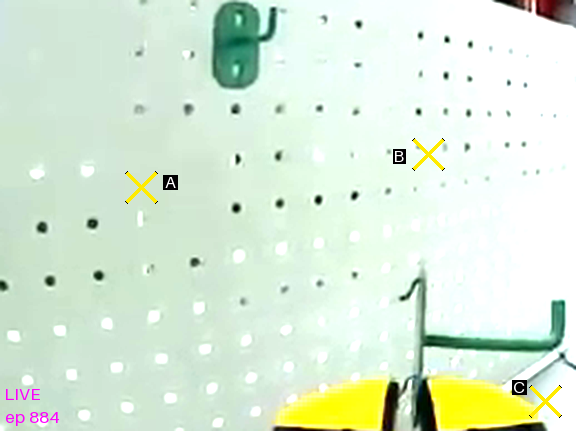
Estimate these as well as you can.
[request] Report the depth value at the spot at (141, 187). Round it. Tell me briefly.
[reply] Close to 9 in.
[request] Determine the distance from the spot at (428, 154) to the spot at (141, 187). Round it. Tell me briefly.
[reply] Estimated: 8 in.
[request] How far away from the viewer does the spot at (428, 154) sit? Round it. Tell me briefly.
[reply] I'd estimate 12 in.
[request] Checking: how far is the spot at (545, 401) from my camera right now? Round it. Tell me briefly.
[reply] Roughly 16 in from the viewpoint.
